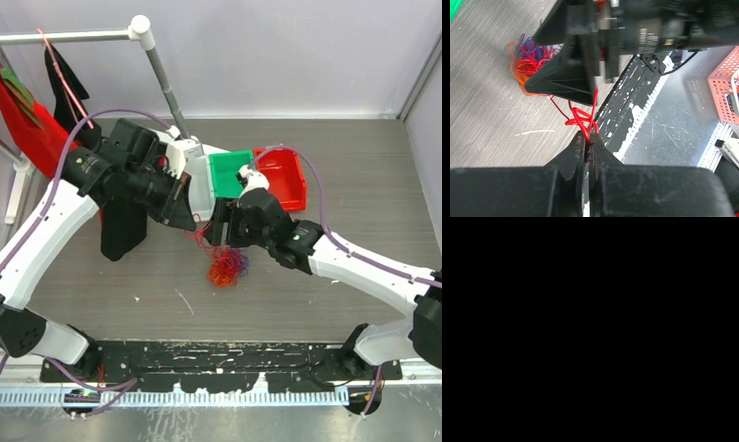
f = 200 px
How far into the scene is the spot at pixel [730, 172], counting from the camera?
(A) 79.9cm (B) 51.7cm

(A) 79.9cm

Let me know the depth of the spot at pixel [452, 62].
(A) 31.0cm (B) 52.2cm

(A) 31.0cm

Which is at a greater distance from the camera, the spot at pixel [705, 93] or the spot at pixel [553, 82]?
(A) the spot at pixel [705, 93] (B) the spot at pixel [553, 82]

(A) the spot at pixel [705, 93]

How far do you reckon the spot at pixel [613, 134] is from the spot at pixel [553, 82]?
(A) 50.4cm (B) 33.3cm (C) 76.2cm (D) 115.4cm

(B) 33.3cm

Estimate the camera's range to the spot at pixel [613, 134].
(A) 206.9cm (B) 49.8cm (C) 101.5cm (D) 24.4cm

(B) 49.8cm

